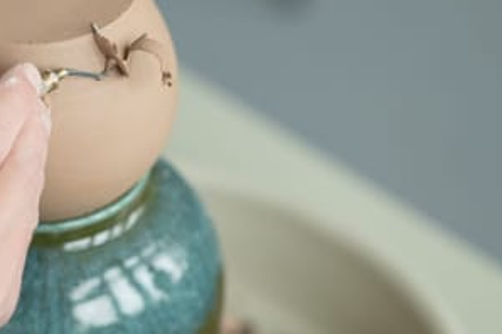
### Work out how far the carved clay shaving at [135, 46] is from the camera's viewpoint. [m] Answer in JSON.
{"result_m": 0.784}

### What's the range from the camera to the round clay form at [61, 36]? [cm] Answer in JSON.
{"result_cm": 77.2}

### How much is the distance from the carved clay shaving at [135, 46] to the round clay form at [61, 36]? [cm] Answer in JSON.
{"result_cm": 3.6}

